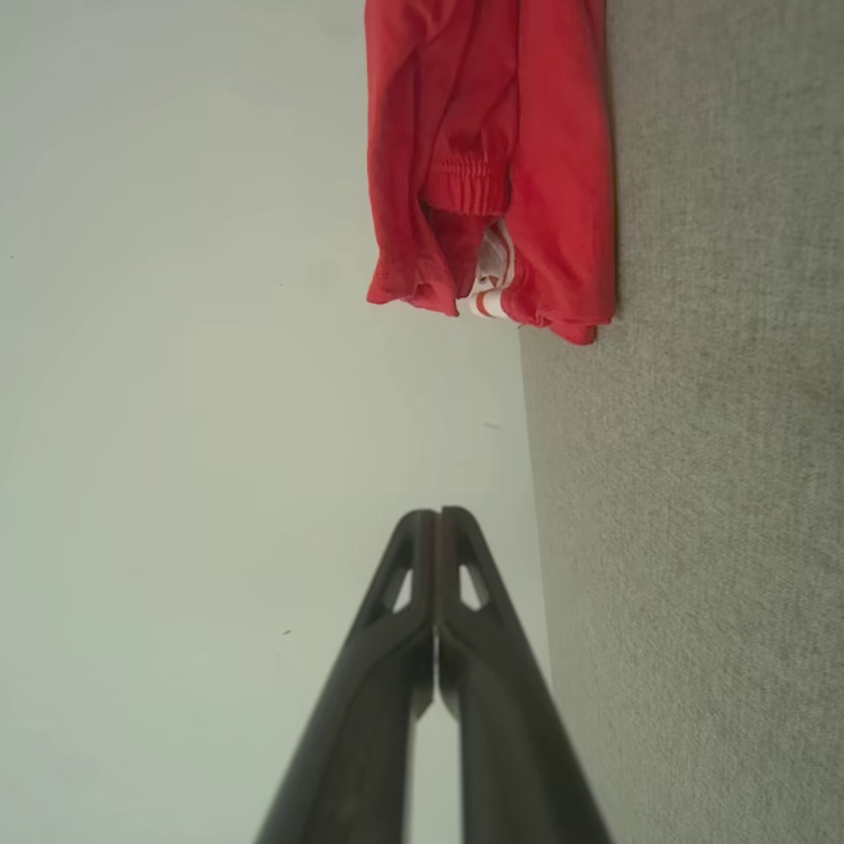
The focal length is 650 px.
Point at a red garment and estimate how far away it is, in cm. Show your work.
Location: (486, 105)
Endpoints: (368, 166), (609, 165)
Apparent span = √((609 − 368)² + (166 − 165)²) = 241 px
Physical span ≈ 7.4 cm
Depth = focal length × physical span ÷ apparent span = 650 × 7.4 ÷ 241 = 20.0 cm
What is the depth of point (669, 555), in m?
0.201
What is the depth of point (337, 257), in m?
0.494
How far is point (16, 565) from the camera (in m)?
0.549
